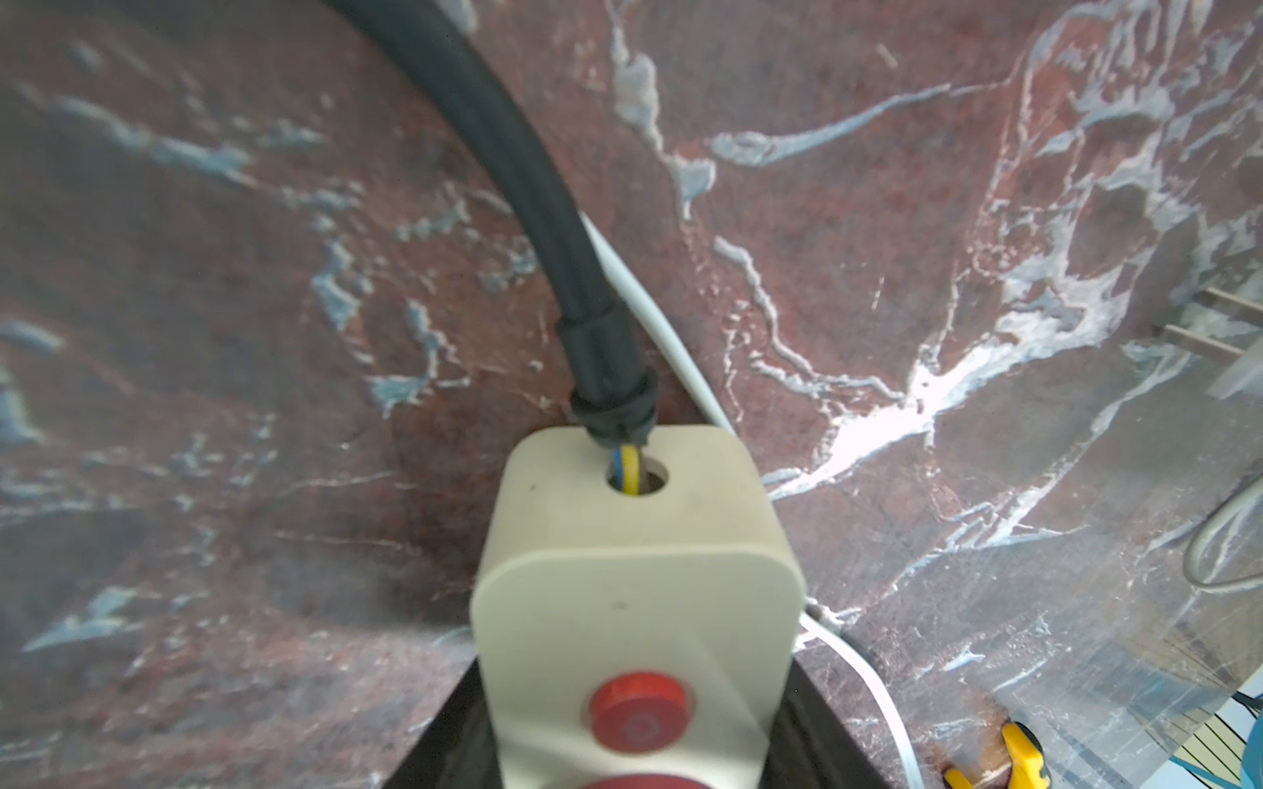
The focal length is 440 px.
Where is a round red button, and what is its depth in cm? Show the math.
Location: (639, 711)
Edges: (587, 712), (692, 712)
Size in the image = 692 - 587 = 105 px
Real size ≈ 1.6 cm
Distance from the camera = focal length * real size / size in the image = 440 * 1.6 / 105 = 6.7 cm
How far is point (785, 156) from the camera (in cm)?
7.4
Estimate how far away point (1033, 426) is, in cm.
12.7
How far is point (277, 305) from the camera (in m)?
0.06
